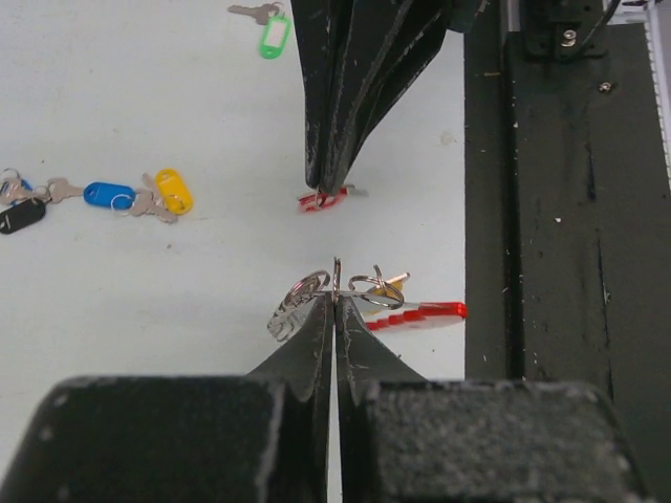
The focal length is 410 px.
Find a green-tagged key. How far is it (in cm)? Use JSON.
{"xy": [276, 34], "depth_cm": 39.5}
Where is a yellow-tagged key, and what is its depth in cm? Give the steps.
Location: (171, 186)
Edge pixels: (162, 196), (185, 186)
Span in pixels = √((185 − 162)² + (196 − 186)²) = 25 px
True span ≈ 2.1 cm
Distance from the camera = focal length × true span ÷ span in pixels = 410 × 2.1 ÷ 25 = 34.4 cm
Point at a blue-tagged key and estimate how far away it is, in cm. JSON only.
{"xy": [103, 194], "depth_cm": 35.8}
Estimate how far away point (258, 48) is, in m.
0.396
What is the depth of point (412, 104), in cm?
36.7
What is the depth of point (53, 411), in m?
0.033
